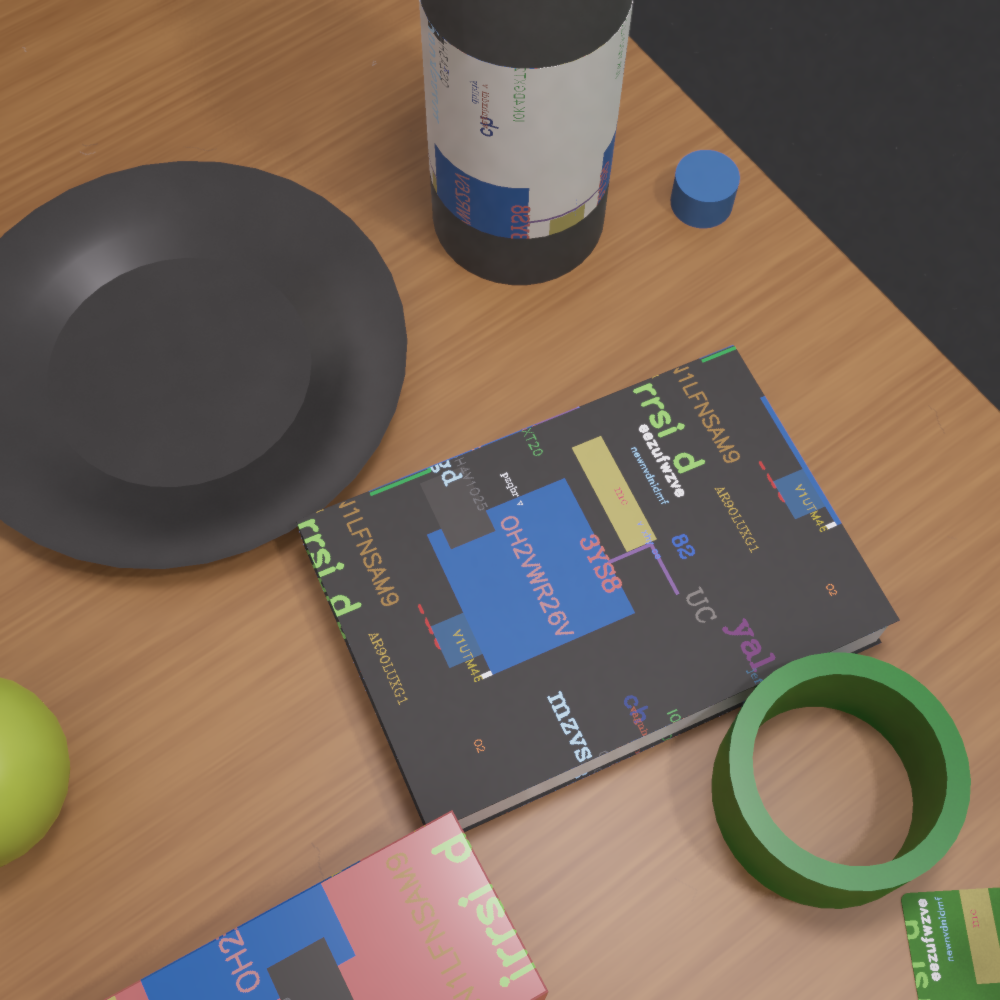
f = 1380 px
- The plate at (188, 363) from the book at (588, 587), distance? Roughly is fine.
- 23cm
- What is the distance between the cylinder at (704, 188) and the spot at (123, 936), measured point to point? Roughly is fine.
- 44cm
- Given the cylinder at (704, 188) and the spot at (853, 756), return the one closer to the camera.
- The spot at (853, 756)
